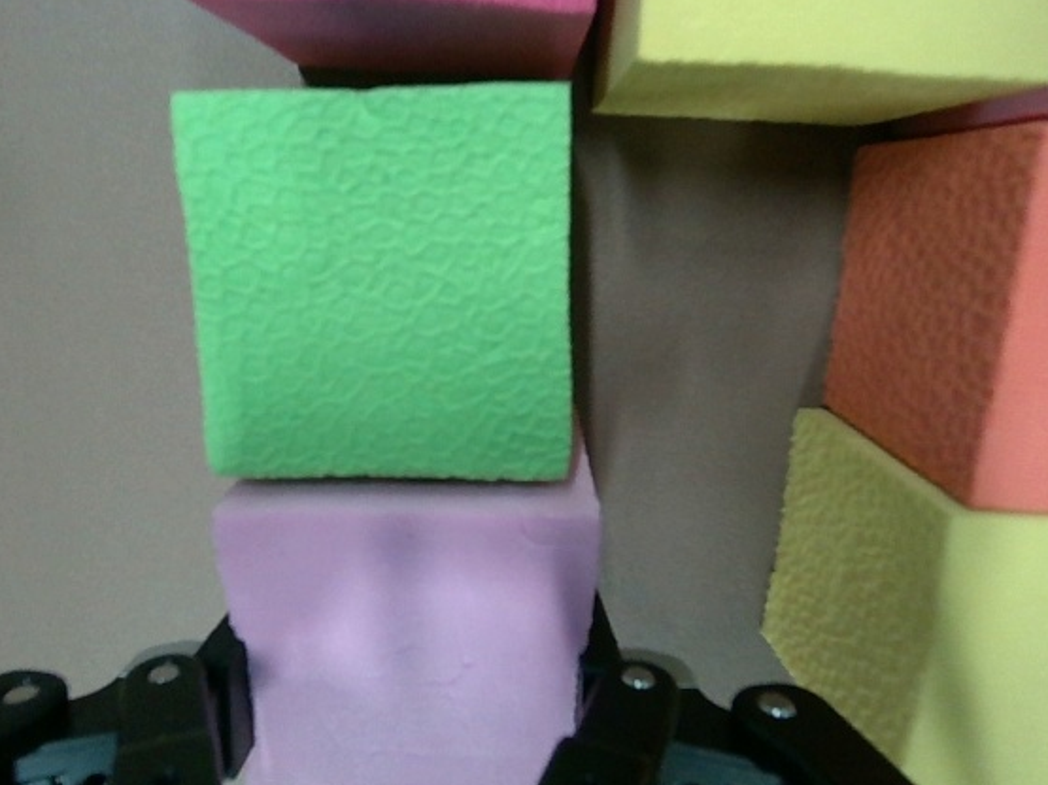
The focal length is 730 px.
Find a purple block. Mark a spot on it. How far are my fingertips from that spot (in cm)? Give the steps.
Where the fingertips would meet: at (424, 629), depth ≈ 16.4 cm
Purple block: at (412, 617), depth ≈ 11.8 cm
Ahead = object depth - fingertip depth = 11.8 - 16.4 = -4.6 cm
Right of the fingertips ≈ 0.1 cm
Down from the fingertips ≈ -2.0 cm
Straight-line distance = √(ahead² + right² + down²) = √((-4.6)² + 0.1² + (-2.0)²) = 5.0 cm
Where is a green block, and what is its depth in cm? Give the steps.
Position in the image: (378, 233)
Edge pixels: (370, 92), (373, 475)
Size in the image = √((373 - 370)² + (475 - 92)²) = 383 px
Real size ≈ 5.6 cm
Distance = focal length × real size / size in the image = 730 × 5.6 / 383 = 10.7 cm
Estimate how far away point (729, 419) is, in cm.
17.2
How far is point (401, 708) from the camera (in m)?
0.122
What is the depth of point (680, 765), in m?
0.103
